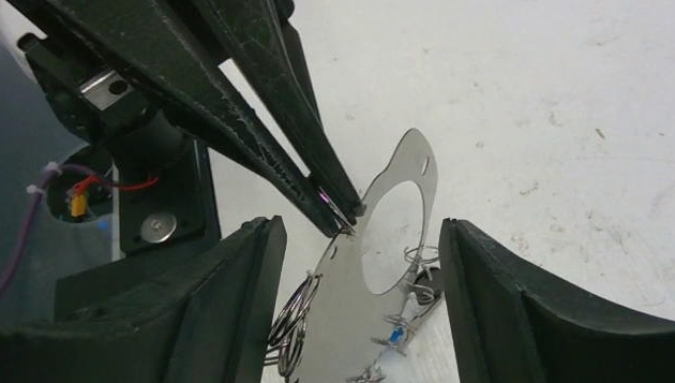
- Depth reading at pixel (358, 73)?
Options: 32.2 in | 11.3 in | 19.0 in | 6.7 in
- 19.0 in
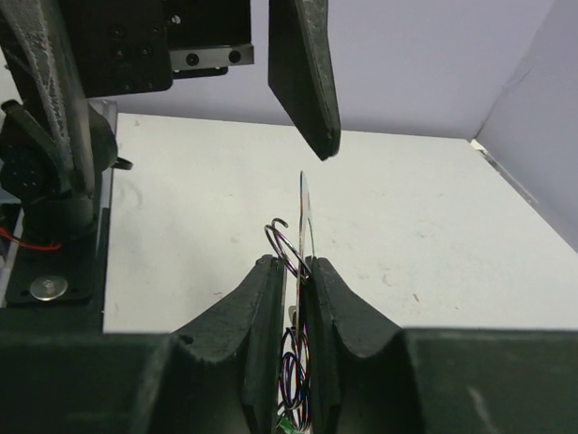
- Depth reading at pixel (57, 224)?
Options: 15.9 in | 7.7 in
- 15.9 in
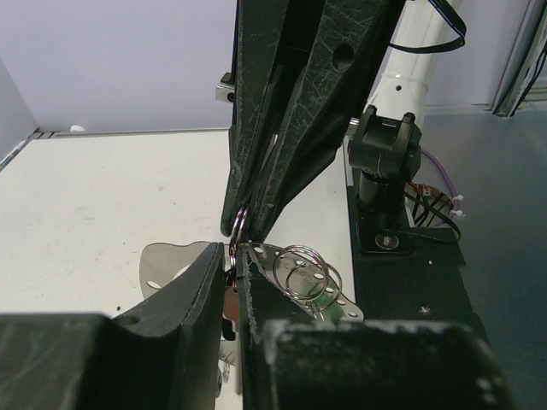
- Depth reading at pixel (411, 234)?
Options: 57.5 in | 34.2 in | 20.4 in | 96.4 in
- 20.4 in
